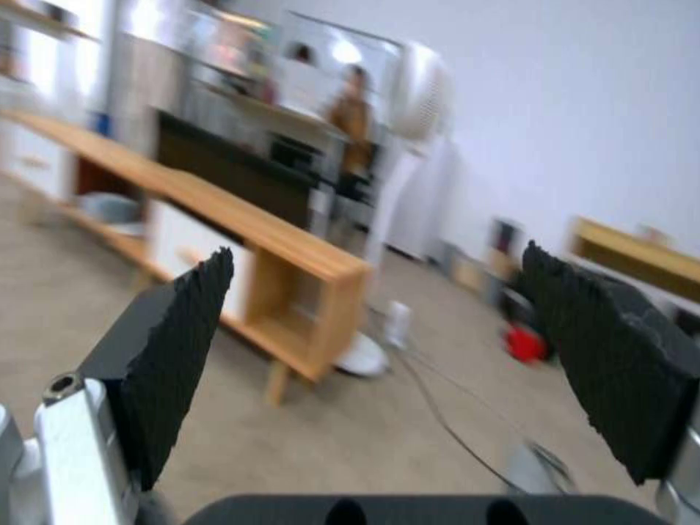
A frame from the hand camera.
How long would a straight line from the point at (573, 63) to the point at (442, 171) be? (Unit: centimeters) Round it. Just about 146 centimeters.
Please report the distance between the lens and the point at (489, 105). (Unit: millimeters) Roughly 3828 millimeters from the viewpoint.
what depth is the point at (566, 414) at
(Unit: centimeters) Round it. 191 centimeters, roughly.
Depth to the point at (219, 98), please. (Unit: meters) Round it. Maybe 3.21 meters.
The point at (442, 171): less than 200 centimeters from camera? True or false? false
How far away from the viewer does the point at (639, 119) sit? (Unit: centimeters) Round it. 336 centimeters or so.
